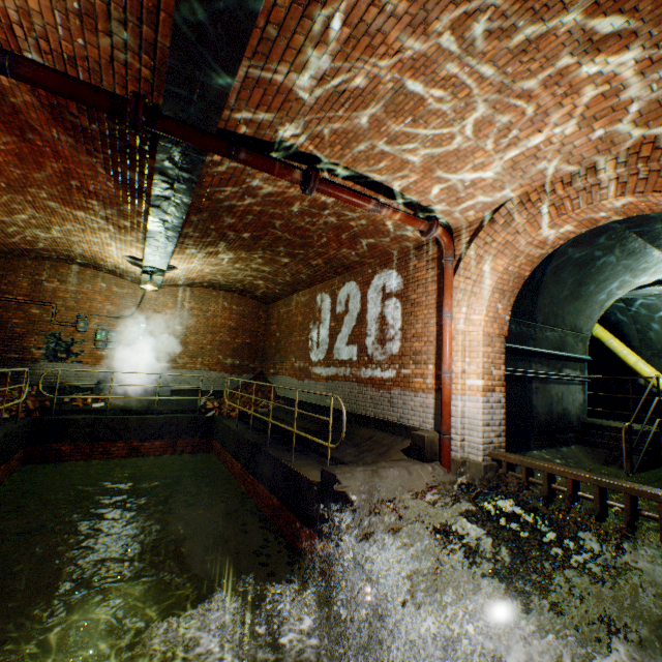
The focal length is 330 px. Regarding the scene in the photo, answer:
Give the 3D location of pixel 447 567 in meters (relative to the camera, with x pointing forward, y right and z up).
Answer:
(3.62, 1.27, -2.58)

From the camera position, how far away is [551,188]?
15.2 ft

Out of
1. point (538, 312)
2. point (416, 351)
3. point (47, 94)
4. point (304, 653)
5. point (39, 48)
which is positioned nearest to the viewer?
point (39, 48)

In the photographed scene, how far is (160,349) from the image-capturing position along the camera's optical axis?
40.8ft

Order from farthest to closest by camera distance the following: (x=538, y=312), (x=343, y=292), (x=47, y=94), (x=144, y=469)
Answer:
(x=144, y=469), (x=343, y=292), (x=538, y=312), (x=47, y=94)

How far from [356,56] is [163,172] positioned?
3.01m

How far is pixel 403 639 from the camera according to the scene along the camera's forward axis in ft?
11.2

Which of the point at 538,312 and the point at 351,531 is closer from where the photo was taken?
the point at 351,531

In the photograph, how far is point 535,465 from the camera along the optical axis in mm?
4754

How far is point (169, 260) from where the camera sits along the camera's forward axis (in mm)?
8594

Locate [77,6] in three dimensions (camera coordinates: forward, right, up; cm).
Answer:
(282, -217, 277)

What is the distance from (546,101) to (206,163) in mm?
4252

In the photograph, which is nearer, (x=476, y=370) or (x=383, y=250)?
(x=476, y=370)

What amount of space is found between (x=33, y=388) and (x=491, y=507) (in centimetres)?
1302

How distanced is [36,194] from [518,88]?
27.4 feet

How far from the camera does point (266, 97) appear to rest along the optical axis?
11.7 feet

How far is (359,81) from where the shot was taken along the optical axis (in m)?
3.48

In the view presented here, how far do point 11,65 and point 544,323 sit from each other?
9.34 meters

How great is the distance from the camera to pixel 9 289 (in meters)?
10.4

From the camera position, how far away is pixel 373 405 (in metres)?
7.61

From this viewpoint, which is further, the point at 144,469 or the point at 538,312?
the point at 144,469

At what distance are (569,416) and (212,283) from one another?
39.5ft

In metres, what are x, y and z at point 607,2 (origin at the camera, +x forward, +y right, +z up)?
(2.71, 2.26, 2.69)
